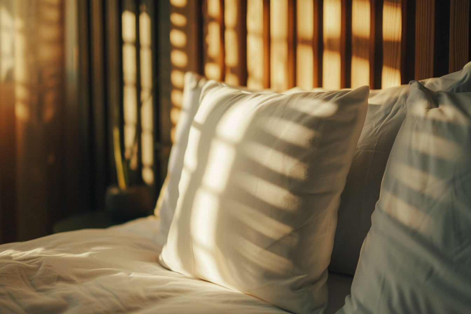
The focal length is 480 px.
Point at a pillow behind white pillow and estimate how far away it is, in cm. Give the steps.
Position in the image: (178, 154)
Edge pixels: (158, 243), (195, 73)
Size in the image = √((195 - 158)² + (243 - 73)²) = 174 px
Real size ≈ 48.3 cm
Distance from the camera = focal length × real size / size in the image = 480 × 48.3 / 174 = 133.2 cm
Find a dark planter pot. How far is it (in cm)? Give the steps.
Position in the image: (128, 202)
Edge pixels: (105, 204), (152, 201)
Size in the image = √((152 - 105)² + (204 - 201)²) = 47 px
Real size ≈ 16.3 cm
Distance from the camera = focal length × real size / size in the image = 480 × 16.3 / 47 = 166.5 cm
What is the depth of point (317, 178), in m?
0.966
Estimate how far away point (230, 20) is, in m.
1.547
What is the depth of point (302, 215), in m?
0.962
